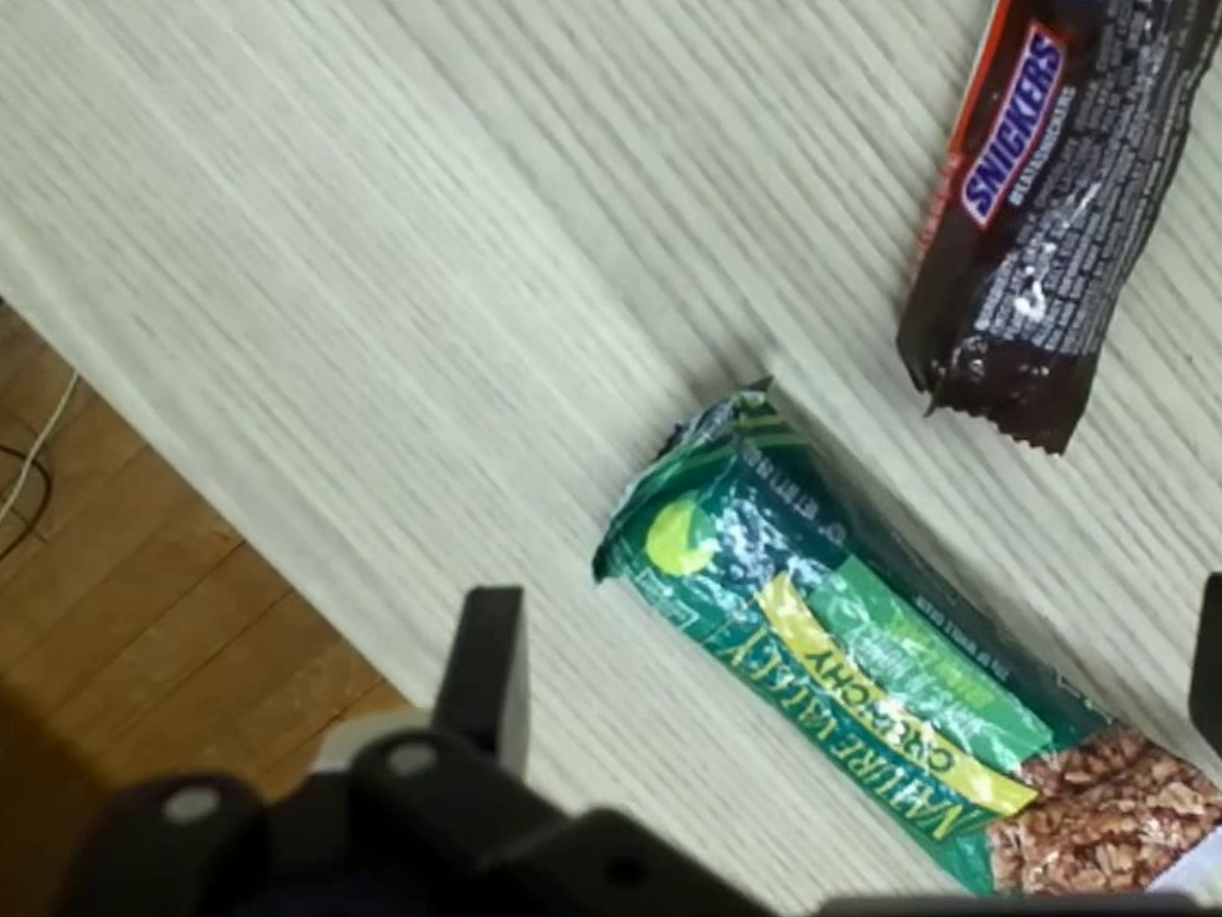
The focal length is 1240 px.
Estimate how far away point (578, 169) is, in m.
0.230
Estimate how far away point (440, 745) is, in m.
0.115
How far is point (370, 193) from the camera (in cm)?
23.6
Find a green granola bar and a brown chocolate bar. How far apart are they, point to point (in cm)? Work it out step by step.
Green granola bar: at (890, 665), depth: about 23.1 cm
Brown chocolate bar: at (1067, 179), depth: about 19.4 cm
Gap across the image: about 8.3 cm
Depth gap = 23.1 - 19.4 = 3.7 cm
Straight-line distance = sqrt(gap across the image^2 + depth gap^2) = sqrt(8.3^2 + 3.7^2) = 9.1 cm
